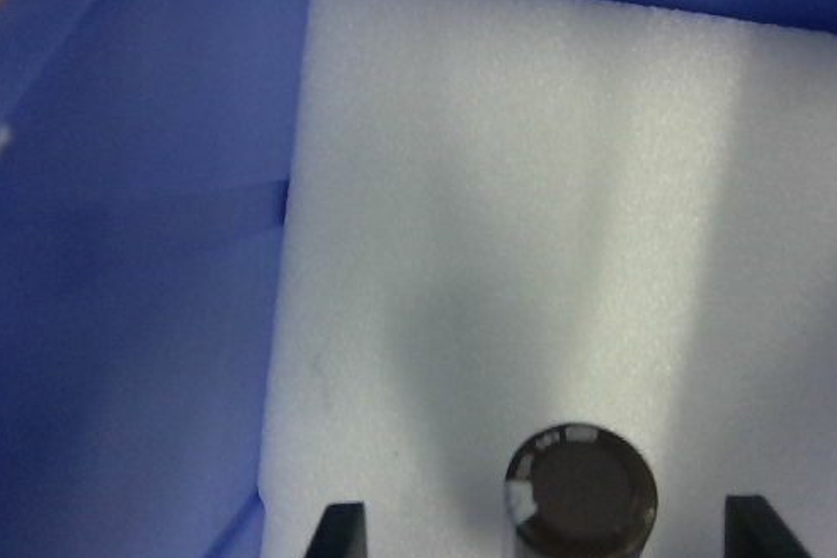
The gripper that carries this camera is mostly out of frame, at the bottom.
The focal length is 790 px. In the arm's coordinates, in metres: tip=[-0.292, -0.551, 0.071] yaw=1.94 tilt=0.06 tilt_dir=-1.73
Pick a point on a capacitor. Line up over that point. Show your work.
Capacitor: pixel (579, 489)
Going straight down, the gripper lands at: (542, 532)
Gap right in the image ≈ 0.008 m
Gap up in the image ≈ 0.009 m
Image right, in the arm's axes = (cos(yaw), sin(yaw)) = (cos(1.94), sin(1.94)) = (-0.361, 0.933)
Image up, in the arm's axes = (-sin(yaw), cos(yaw)) = (-0.933, -0.361)
Move = gap right × image right + gap up × image up = 0.008 × (-0.361, 0.933) + 0.009 × (-0.933, -0.361) = (-0.011, 0.004) m
Goal = tip + move = (-0.292, -0.551) + (-0.011, 0.004) = (-0.303, -0.547) m
Length of the move = √((-0.011)² + 0.004²) = 0.012 m
Lined up to begin with (within 0.02 m)? 0.012 < 0.02, so yes
